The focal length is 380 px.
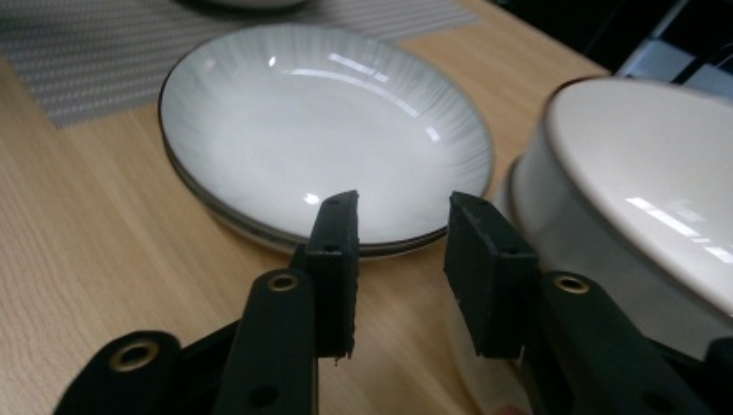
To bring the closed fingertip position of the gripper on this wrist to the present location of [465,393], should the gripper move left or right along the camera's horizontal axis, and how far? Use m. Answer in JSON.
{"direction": "right", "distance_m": 0.035}

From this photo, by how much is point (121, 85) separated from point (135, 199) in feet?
0.32

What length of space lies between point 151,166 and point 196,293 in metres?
0.08

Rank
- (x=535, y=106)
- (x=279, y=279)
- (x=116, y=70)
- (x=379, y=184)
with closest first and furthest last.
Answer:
(x=279, y=279)
(x=379, y=184)
(x=116, y=70)
(x=535, y=106)

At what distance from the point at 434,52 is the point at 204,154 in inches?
10.62

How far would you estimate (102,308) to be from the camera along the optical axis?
0.15 m

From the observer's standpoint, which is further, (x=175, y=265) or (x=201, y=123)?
(x=201, y=123)

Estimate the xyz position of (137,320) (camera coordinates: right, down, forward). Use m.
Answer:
(-0.092, 0.046, 0.151)

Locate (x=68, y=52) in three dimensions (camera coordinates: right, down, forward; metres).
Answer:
(-0.196, -0.102, 0.246)

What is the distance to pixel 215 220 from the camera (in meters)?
0.19

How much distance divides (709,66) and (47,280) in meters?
1.93

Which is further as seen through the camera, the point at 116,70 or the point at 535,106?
the point at 535,106

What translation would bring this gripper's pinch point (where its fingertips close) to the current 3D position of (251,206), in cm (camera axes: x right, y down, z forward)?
(-6.4, -0.7, 6.8)

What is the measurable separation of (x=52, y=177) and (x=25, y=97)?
0.07 meters

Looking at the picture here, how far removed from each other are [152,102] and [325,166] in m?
0.12

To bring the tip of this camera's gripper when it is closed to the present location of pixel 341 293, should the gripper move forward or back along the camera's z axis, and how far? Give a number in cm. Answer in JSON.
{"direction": "back", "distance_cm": 3.7}

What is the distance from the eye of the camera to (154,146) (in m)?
0.21

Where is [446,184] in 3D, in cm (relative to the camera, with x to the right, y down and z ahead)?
(4.7, -1.3, 21.9)

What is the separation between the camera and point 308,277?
71mm

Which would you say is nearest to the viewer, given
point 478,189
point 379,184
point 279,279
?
point 279,279

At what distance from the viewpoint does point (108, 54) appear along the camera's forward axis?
0.832 ft

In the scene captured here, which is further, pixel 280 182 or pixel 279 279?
pixel 280 182

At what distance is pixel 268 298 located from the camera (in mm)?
66

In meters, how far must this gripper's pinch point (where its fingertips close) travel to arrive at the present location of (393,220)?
0.09

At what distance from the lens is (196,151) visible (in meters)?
0.19

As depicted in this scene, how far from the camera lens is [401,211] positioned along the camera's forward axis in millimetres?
207

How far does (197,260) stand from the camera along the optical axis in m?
0.17
